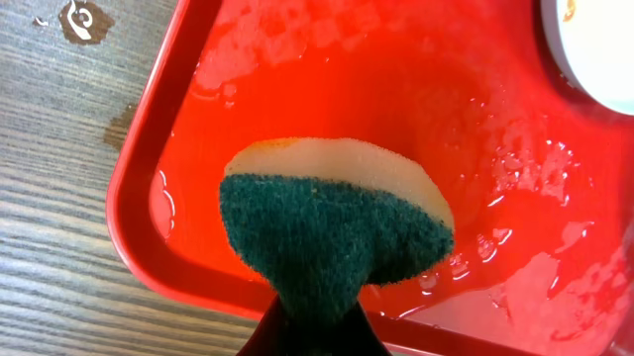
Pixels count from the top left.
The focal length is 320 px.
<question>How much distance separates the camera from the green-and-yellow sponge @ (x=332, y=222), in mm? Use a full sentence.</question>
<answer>The z-distance from the camera to the green-and-yellow sponge @ (x=332, y=222) is 68 millimetres.</answer>
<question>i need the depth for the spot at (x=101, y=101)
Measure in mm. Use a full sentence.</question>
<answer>The z-distance from the camera to the spot at (x=101, y=101) is 145 millimetres.</answer>
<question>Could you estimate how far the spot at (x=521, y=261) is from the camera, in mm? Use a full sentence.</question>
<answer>Seen from the camera, the spot at (x=521, y=261) lies at a depth of 228 millimetres.</answer>
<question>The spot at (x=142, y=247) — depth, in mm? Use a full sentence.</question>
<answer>The spot at (x=142, y=247) appears at a camera distance of 151 millimetres.</answer>
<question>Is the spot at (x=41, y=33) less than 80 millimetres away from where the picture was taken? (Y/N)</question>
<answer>N.</answer>
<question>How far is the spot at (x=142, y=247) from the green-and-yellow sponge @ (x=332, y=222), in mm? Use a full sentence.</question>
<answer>The direct distance between the spot at (x=142, y=247) and the green-and-yellow sponge @ (x=332, y=222) works out to 122 millimetres.</answer>
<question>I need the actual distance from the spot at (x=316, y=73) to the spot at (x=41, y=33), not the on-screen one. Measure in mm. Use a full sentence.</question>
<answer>The distance of the spot at (x=316, y=73) from the spot at (x=41, y=33) is about 120 millimetres.</answer>
